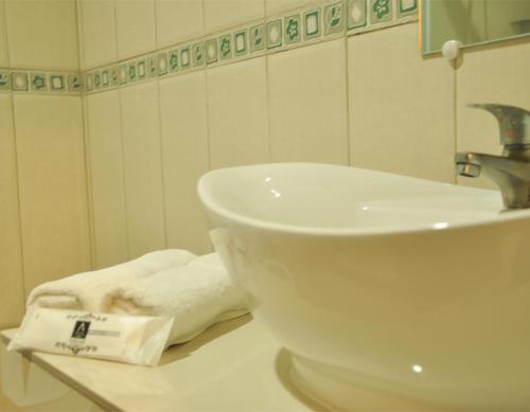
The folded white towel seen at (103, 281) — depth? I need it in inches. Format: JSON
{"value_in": 34.2}
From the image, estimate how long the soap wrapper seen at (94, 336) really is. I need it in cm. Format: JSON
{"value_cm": 15.0}
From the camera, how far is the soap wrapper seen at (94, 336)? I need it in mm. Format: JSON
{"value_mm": 812}
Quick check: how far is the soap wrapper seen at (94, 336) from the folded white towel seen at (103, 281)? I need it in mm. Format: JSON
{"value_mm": 75}
